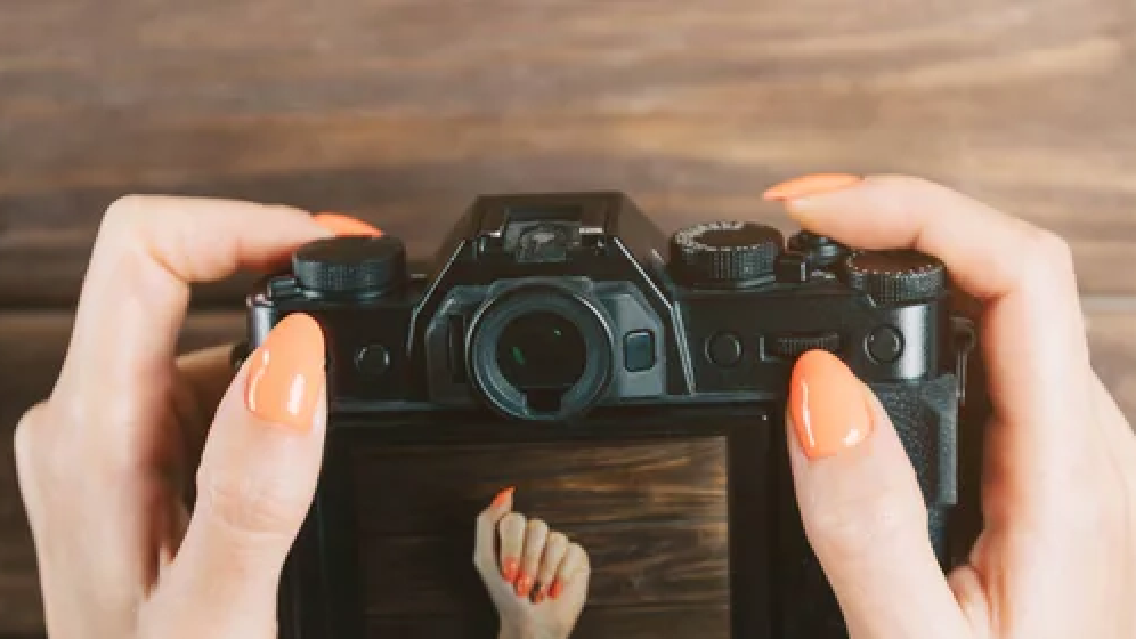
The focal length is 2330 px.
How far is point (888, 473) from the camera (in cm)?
35.6
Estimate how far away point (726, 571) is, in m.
0.385
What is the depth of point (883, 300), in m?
0.371
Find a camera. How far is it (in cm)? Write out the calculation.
Pixel: (594, 453)
Opposite edges: (306, 521), (970, 364)
Size in pixels = √((970 − 306)² + (521 − 364)²) = 682 px
Physical size ≈ 11.1 cm
Distance from the camera = focal length × physical size ÷ size in pixels = 2330 × 11.1 ÷ 682 = 37.9 cm
